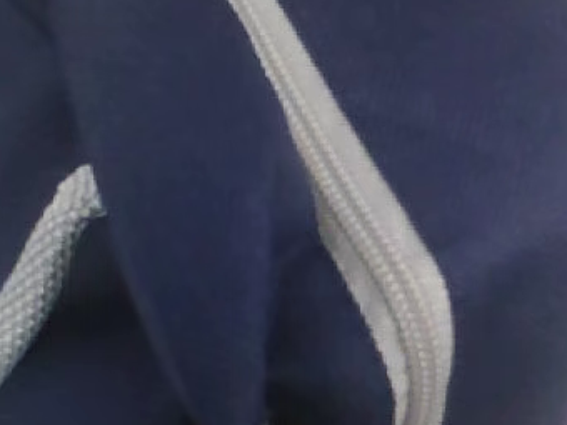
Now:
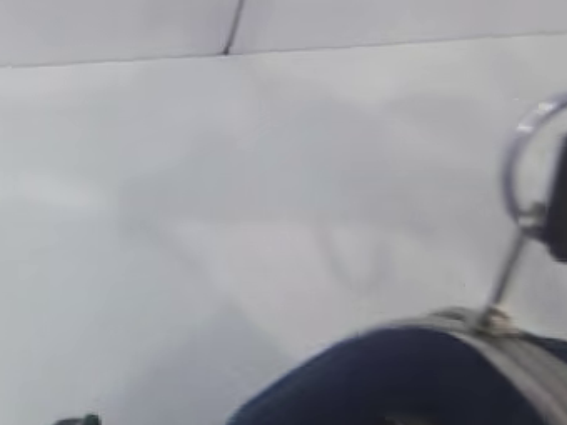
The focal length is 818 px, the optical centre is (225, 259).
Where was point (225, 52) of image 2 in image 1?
out of view
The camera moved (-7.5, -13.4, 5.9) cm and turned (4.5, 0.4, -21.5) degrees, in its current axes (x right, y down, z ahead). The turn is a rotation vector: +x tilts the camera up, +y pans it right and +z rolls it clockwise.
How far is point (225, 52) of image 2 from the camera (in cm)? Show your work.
In image 1: out of view, so can't triangulate
Depth by eye ≈ 49.0 cm
